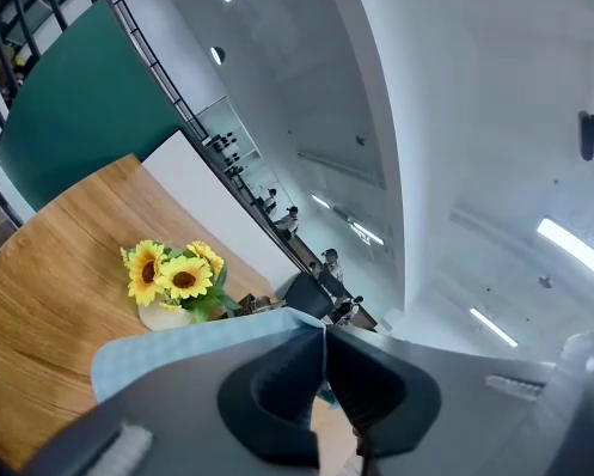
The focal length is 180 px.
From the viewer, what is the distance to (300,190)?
608.1 centimetres

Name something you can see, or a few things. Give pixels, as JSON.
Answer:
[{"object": "zipper pouch", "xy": [167, 351]}]

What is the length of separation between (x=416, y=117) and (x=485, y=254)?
2.77 meters

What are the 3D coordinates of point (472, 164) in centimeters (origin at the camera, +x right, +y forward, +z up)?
(227.8, 159.9, 99.5)

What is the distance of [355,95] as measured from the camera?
2.29m

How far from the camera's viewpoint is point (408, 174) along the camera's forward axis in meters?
1.44

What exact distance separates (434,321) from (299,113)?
622.2 cm

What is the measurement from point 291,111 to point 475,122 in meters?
4.18

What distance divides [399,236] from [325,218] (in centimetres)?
381.5

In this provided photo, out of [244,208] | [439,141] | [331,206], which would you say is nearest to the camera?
[244,208]

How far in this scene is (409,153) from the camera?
131.3cm

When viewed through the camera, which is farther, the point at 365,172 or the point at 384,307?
the point at 384,307

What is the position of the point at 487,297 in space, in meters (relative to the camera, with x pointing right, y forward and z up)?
(3.954, 2.456, -1.310)

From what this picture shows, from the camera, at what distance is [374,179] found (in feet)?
11.16

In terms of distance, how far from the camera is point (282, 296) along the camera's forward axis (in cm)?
135.4

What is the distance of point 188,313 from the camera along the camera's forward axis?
0.973 feet

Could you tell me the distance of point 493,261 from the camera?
199.8 cm

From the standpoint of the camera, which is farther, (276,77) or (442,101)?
(276,77)
